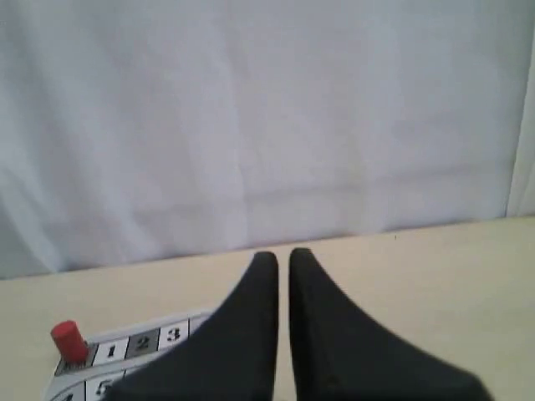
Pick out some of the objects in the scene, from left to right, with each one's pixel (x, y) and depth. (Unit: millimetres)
red cylinder: [66, 336]; 585 mm
numbered grid board: [112, 356]; 602 mm
white curtain: [131, 130]; 711 mm
white curtain: [522, 199]; 736 mm

